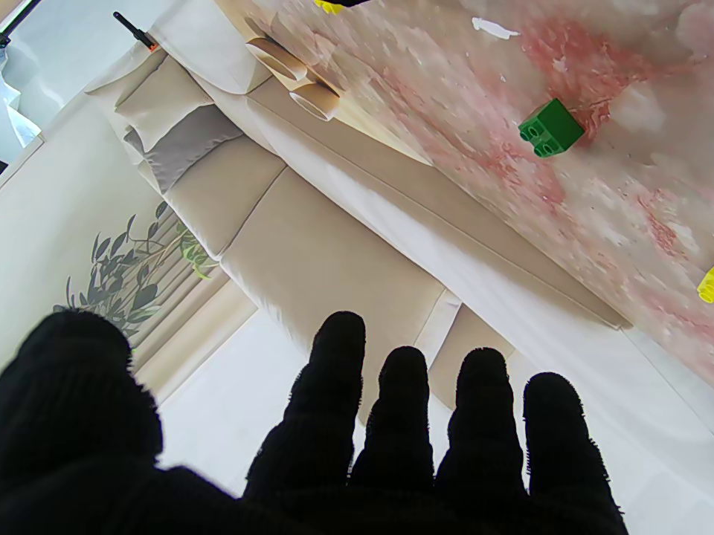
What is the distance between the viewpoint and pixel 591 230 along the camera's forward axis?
36.4 cm

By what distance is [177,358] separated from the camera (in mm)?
668

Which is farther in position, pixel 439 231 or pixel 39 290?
pixel 39 290

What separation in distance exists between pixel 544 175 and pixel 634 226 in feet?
0.284

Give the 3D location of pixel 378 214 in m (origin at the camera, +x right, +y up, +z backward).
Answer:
(0.034, 0.081, -0.620)

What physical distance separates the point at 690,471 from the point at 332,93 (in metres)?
0.757

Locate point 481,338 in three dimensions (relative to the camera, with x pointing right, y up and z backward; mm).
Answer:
(167, -95, -538)

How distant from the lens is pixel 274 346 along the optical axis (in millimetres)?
639

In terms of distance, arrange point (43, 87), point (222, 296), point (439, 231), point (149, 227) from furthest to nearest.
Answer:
point (43, 87) > point (149, 227) > point (222, 296) > point (439, 231)

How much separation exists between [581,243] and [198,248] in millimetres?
592

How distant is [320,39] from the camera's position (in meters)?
0.566

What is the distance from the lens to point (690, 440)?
1.383 feet

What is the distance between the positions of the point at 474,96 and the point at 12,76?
2911 millimetres

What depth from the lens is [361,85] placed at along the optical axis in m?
0.581

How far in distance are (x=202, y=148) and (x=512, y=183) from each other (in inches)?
24.11

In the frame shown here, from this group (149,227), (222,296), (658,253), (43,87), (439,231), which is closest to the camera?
(658,253)

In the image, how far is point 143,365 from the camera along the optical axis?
0.681 metres

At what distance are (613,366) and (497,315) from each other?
0.474 feet

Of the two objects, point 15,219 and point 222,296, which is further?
point 15,219

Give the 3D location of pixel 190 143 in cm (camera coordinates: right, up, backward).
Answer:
(-32.8, 24.5, -81.7)

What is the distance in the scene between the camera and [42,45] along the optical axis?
226.5cm

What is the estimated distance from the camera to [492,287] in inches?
21.47

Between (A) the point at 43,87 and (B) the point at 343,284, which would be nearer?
(B) the point at 343,284
